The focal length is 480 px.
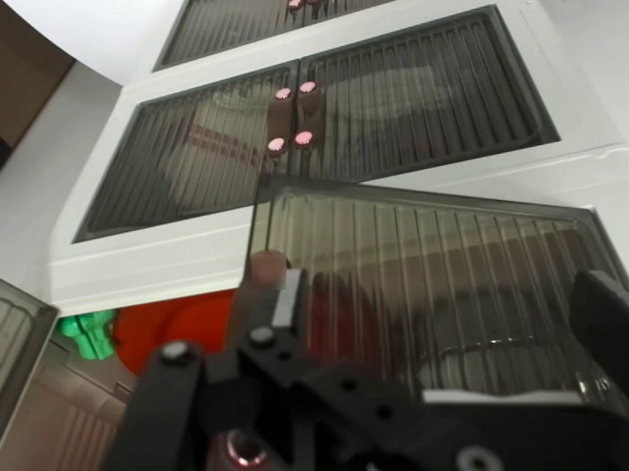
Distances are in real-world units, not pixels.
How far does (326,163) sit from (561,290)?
0.674 ft

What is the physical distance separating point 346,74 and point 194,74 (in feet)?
0.674

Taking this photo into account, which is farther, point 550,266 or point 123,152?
point 123,152

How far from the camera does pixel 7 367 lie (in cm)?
35.5

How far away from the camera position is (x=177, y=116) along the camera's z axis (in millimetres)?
528

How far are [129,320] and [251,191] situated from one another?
0.162m

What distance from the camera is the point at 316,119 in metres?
0.432

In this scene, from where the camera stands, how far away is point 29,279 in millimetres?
424

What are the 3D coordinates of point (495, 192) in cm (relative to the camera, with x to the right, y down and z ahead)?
(11.8, -2.8, 30.6)

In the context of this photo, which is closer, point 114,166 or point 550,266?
point 550,266

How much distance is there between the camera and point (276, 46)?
0.540 meters

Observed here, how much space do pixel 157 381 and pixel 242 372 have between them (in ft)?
0.064

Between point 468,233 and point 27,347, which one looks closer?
point 468,233

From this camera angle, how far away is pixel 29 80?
148.5 cm

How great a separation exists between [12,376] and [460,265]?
0.317 m

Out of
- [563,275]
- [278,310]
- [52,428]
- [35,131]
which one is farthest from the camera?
[35,131]

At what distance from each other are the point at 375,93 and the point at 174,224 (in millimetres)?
207

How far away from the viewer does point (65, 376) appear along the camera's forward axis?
444 millimetres

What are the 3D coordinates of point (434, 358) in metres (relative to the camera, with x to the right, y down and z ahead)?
(0.062, 0.064, 0.246)

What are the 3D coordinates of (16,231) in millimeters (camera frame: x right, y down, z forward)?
(-679, -8, 1154)

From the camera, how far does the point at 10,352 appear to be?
1.181 ft

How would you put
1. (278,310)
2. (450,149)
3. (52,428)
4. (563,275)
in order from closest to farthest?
(278,310)
(563,275)
(450,149)
(52,428)

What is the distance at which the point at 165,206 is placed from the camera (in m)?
0.431
